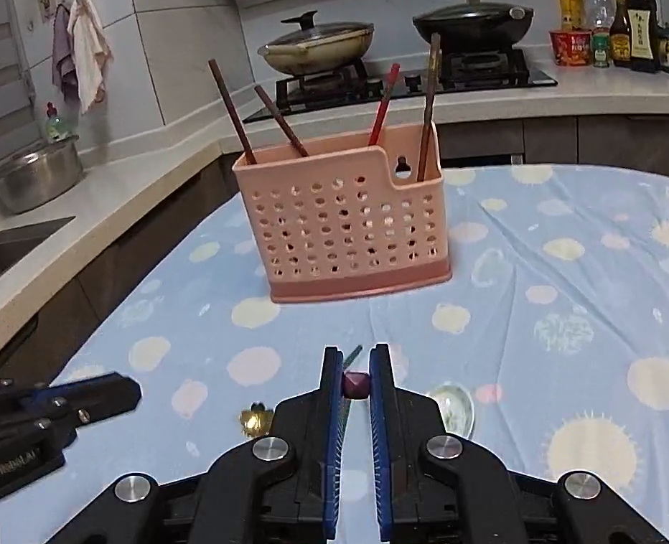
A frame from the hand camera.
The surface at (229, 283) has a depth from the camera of 20 in.
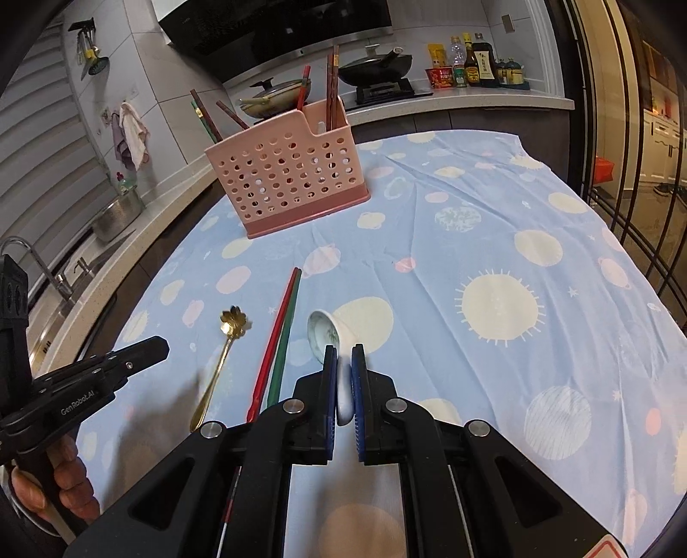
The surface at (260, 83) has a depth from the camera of 30 in.
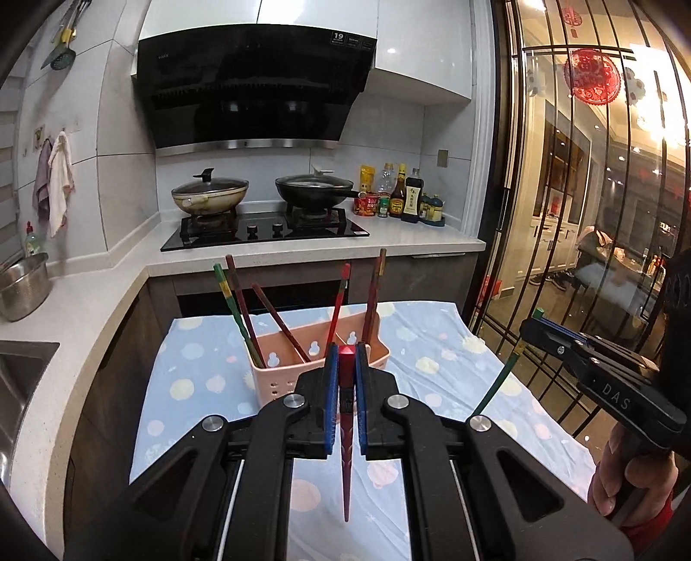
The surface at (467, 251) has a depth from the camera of 42 in.
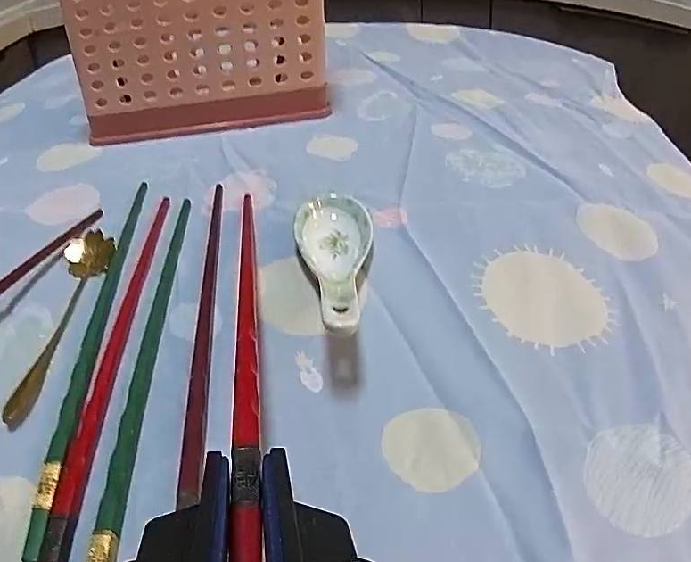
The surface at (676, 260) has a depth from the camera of 11 in.
